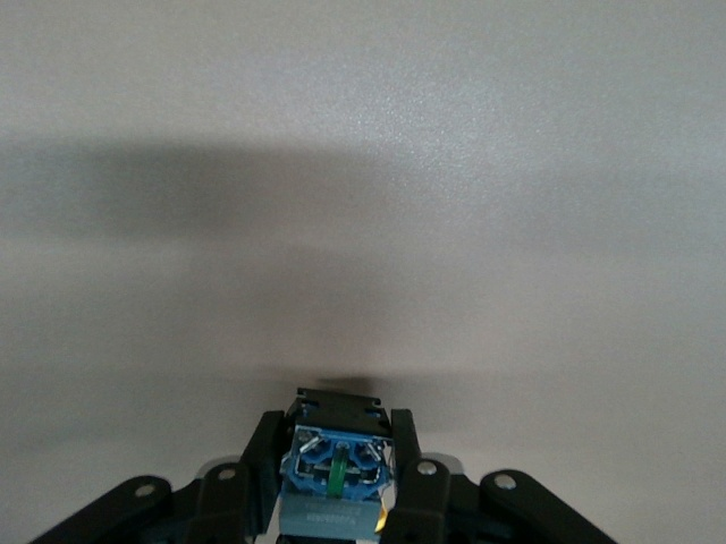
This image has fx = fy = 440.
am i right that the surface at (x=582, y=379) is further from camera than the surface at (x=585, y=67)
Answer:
Yes.
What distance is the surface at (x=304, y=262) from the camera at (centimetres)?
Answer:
Roughly 15.4 cm.
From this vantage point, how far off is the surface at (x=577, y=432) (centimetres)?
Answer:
Roughly 18.2 cm.
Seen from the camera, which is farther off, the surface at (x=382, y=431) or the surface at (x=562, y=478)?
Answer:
The surface at (x=562, y=478).
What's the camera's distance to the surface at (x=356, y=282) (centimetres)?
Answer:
Roughly 15.7 cm.
